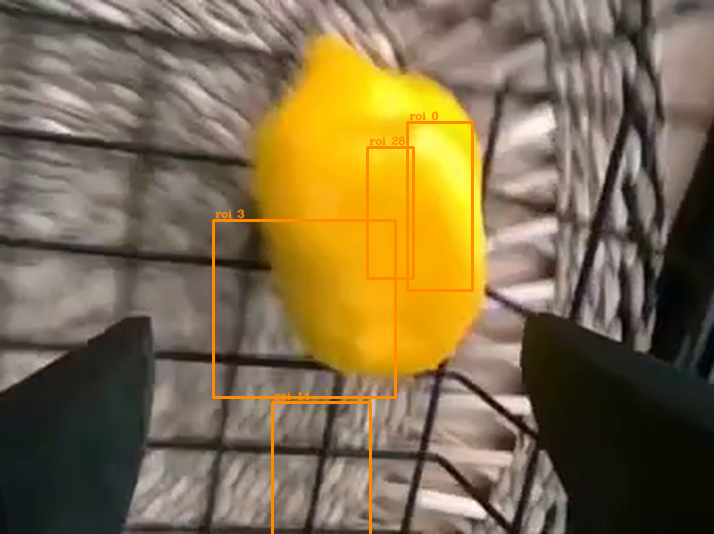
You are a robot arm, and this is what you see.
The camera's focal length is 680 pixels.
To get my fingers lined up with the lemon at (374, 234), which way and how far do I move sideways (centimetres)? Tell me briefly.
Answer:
About 0.7 centimetres to the right, I think.
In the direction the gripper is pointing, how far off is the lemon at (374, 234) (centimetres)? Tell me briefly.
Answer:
Close to 2.3 centimetres.
